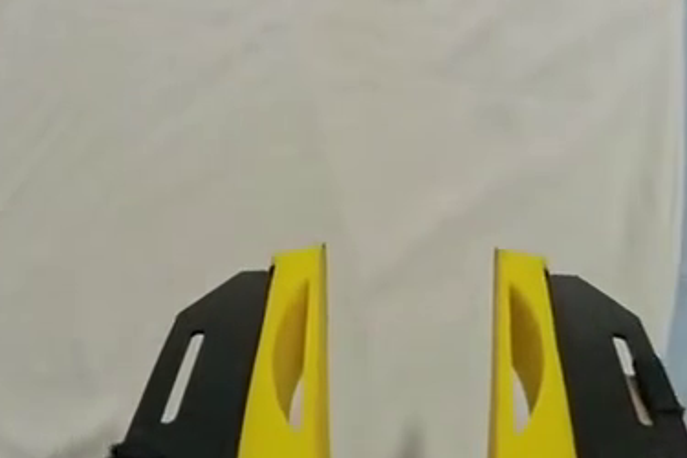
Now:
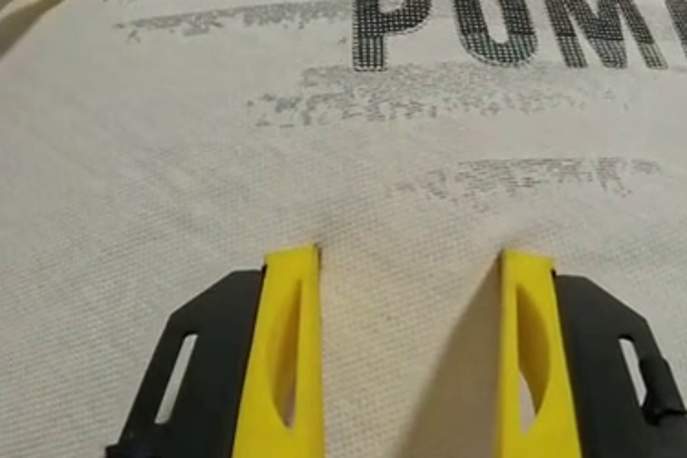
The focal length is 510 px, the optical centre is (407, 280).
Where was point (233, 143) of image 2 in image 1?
[268, 2]
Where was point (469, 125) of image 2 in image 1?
out of view
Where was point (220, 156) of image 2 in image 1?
[263, 10]
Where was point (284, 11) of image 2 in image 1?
out of view
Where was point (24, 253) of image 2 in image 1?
[149, 95]
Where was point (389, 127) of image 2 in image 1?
out of view
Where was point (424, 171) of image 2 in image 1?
out of view
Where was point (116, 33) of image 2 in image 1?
out of view
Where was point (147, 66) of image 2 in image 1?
out of view
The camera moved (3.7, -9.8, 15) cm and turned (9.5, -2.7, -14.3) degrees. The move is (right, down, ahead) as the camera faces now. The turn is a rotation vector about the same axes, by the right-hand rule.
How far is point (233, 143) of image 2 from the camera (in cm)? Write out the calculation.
Match in image 1: (268, 2)
Lens distortion: too large to triangulate
Depth: about 21.0 cm
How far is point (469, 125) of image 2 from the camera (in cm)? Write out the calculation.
Match in image 1: out of view, so can't triangulate
Depth: about 21.5 cm
